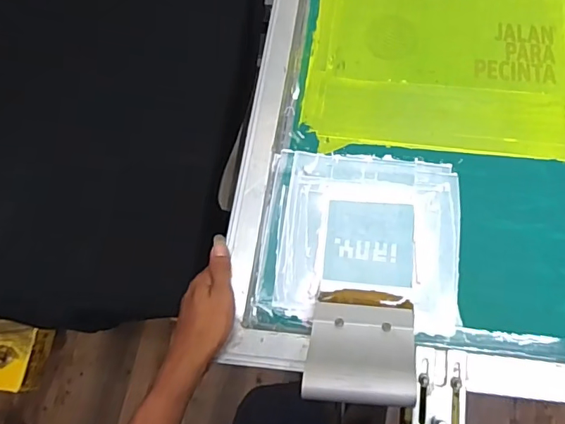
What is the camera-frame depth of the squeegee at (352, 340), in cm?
46.0
